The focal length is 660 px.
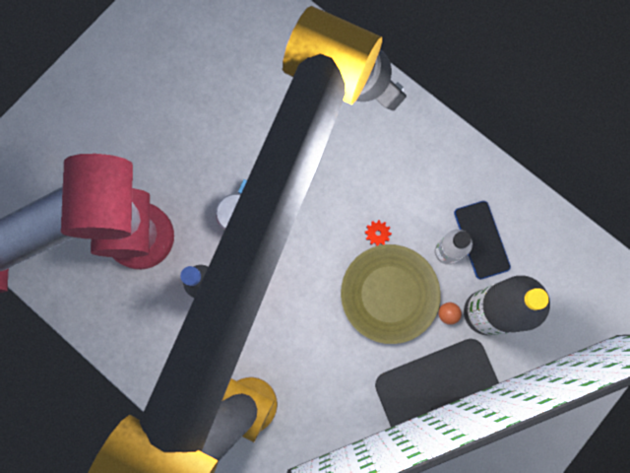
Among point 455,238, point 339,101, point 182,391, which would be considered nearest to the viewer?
point 182,391

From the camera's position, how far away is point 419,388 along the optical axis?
48.79 inches

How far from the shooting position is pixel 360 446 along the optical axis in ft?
3.39

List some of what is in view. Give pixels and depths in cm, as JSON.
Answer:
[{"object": "ball", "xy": [450, 313], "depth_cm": 123.1}, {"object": "bottle", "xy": [453, 246], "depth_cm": 117.8}, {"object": "plate", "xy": [390, 294], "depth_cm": 127.7}]

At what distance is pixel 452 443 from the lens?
2.575 ft

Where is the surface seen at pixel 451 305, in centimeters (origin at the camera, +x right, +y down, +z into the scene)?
(25.5, 13.0, 123.7)

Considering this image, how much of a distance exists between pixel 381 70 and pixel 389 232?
0.54 m

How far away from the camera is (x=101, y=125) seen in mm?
1349

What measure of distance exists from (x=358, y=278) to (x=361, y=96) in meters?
0.54

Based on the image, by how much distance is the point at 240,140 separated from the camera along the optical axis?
1.34 m

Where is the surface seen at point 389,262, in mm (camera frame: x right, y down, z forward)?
(144, 51, 1285)

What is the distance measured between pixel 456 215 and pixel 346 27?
67.6cm

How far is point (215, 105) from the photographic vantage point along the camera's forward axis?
4.440ft

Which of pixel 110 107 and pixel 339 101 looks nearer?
pixel 339 101

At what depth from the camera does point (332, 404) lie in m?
1.25

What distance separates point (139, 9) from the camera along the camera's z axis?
1393 mm

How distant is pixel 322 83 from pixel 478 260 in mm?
713

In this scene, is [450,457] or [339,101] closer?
[339,101]
